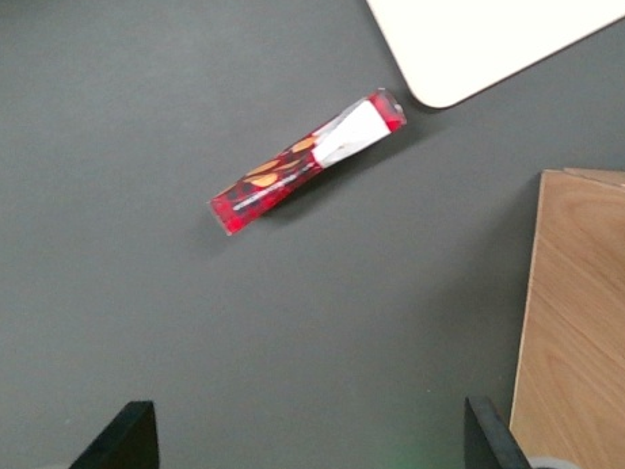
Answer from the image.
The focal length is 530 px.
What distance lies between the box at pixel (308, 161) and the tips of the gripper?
365 millimeters.

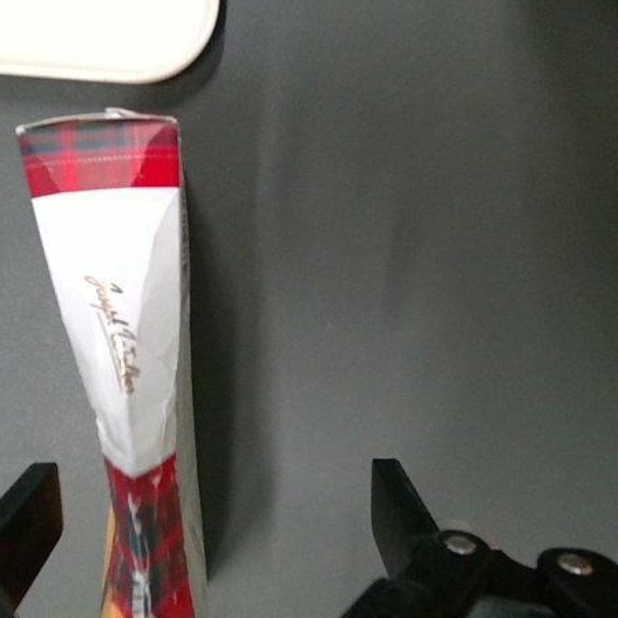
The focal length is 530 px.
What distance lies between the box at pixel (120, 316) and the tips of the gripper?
60 millimeters.

